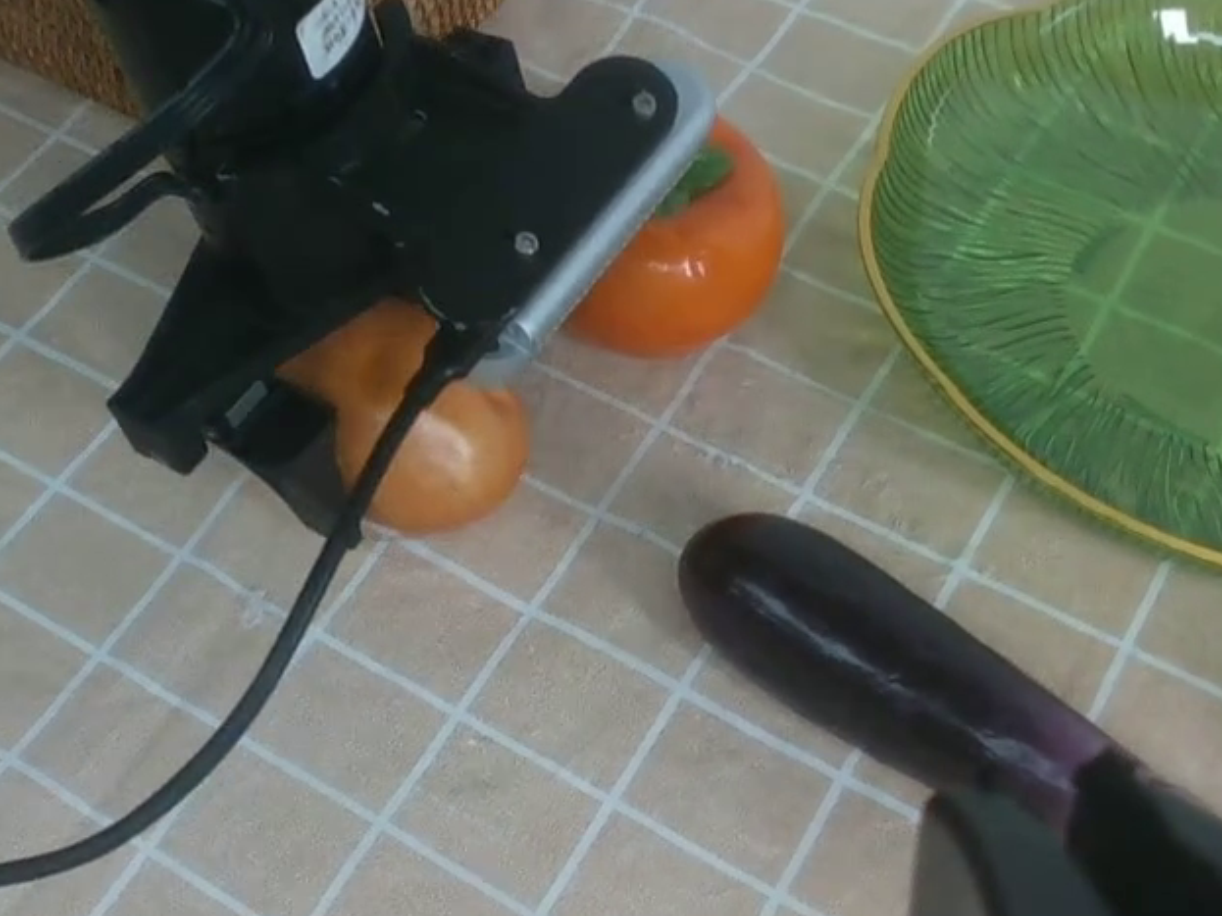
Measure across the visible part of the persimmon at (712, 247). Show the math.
Real size: about 6.8 cm
Endpoints: (633, 354), (770, 170)
Size in the image = sqrt((770 - 633)^2 + (354 - 170)^2) = 229 px
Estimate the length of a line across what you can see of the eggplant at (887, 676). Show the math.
Real size: about 4.2 cm
Endpoints: (844, 739), (936, 608)
Size in the image = sqrt((936 - 844)^2 + (739 - 608)^2) = 160 px
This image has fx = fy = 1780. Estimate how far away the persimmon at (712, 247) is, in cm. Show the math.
Distance from the camera = focal length * real size / size in the image = 1780 * 6.8 / 229 = 52.9 cm
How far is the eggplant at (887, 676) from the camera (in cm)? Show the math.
Distance from the camera = focal length * real size / size in the image = 1780 * 4.2 / 160 = 46.7 cm
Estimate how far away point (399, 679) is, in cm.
49.8
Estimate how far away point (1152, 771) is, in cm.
47.5
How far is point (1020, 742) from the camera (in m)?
0.451
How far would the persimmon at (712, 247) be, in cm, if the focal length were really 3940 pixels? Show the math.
Distance from the camera = focal length * real size / size in the image = 3940 * 6.8 / 229 = 117.0 cm
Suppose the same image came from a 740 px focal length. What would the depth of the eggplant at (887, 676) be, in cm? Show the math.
Distance from the camera = focal length * real size / size in the image = 740 * 4.2 / 160 = 19.4 cm
